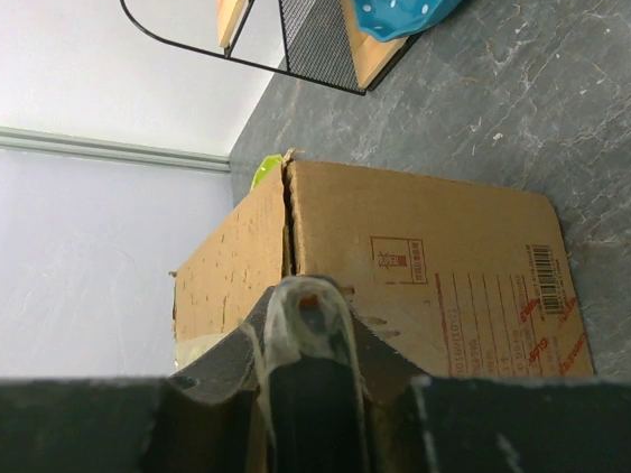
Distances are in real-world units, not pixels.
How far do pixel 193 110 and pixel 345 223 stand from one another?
0.71 meters

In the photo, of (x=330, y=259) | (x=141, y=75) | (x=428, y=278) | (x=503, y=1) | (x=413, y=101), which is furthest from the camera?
(x=141, y=75)

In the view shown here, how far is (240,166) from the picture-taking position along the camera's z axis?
86.3cm

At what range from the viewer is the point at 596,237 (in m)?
0.26

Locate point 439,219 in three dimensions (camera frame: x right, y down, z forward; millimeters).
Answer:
(63, -9, 221)

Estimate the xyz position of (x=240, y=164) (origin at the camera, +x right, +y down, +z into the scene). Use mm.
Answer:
(-148, -143, 864)

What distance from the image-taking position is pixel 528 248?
0.820ft

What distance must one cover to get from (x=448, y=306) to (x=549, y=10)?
0.22m

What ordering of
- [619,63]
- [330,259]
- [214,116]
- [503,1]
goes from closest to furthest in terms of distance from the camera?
1. [330,259]
2. [619,63]
3. [503,1]
4. [214,116]

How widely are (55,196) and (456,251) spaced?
0.82 metres

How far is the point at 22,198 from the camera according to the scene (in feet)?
2.58

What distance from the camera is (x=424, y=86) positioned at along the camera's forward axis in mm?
396

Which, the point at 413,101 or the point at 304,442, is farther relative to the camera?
the point at 413,101

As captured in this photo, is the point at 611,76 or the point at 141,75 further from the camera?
the point at 141,75

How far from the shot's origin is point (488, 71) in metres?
0.33

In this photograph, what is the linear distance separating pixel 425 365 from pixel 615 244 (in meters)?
0.14

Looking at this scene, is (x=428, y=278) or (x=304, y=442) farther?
(x=428, y=278)

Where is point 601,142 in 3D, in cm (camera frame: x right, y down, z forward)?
(16.8, -5.5, 25.6)

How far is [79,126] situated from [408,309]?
834 mm

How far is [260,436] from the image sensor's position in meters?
0.07

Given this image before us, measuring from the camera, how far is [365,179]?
207 millimetres

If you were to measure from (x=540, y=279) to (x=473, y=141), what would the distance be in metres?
0.14

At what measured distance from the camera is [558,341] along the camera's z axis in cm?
24.3
